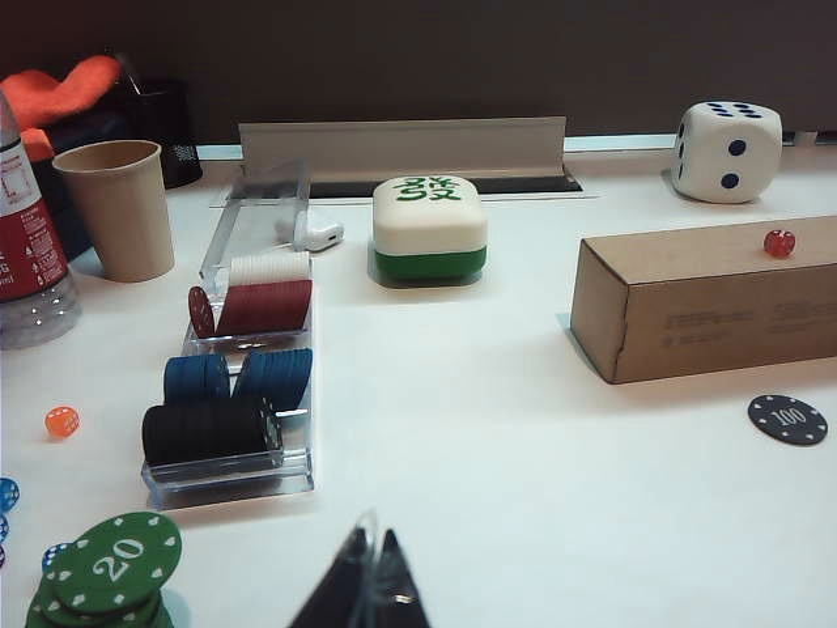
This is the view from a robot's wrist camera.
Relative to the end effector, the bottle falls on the left.
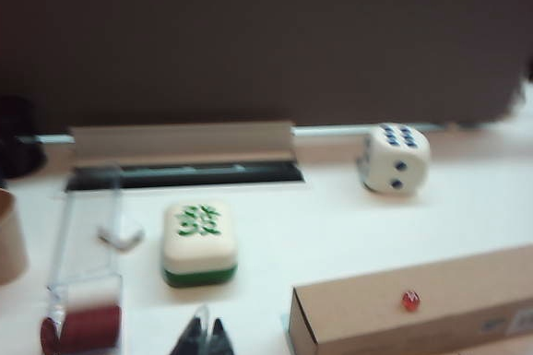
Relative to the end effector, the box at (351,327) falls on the right.
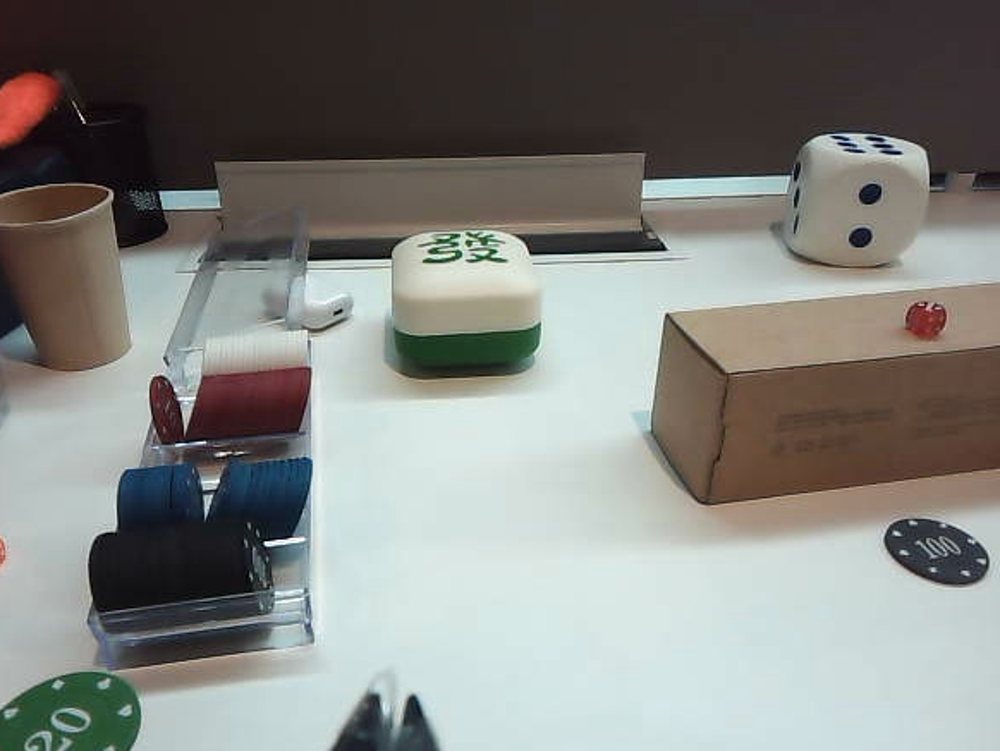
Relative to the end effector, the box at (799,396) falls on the right.
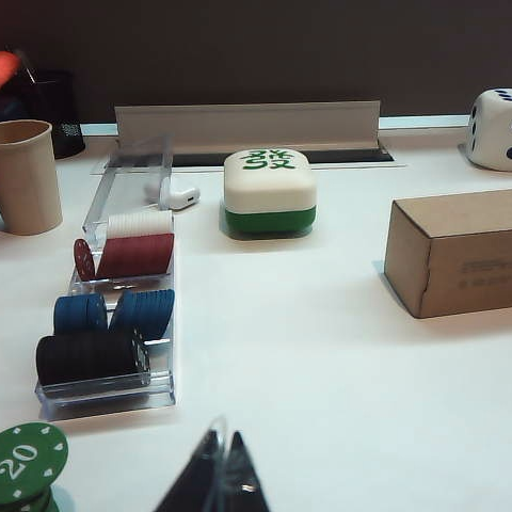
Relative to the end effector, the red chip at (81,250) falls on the left.
